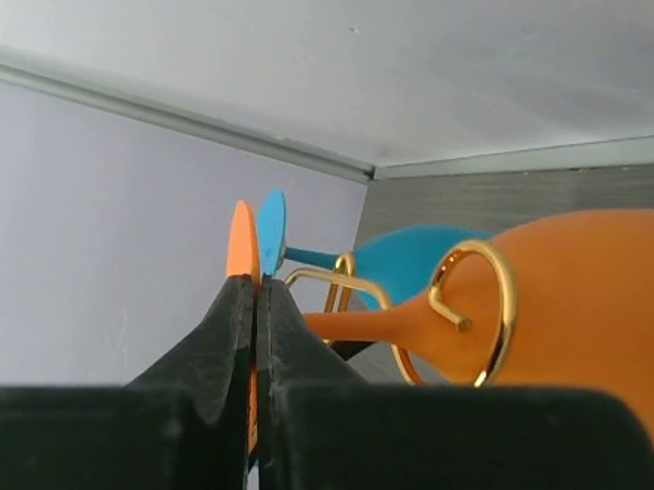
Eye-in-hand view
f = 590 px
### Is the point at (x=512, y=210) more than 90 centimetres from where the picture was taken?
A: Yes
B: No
B

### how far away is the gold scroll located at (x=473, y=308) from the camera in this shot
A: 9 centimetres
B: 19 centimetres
B

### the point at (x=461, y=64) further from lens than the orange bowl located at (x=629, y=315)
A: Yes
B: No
A

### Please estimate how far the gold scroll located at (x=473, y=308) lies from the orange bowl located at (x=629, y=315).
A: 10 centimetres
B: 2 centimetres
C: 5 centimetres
C

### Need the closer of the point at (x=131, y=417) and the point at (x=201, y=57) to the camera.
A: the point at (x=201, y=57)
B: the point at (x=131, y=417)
B

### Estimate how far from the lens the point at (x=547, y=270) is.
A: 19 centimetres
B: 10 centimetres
A

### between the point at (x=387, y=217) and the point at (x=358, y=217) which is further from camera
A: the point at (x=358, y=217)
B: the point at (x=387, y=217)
A

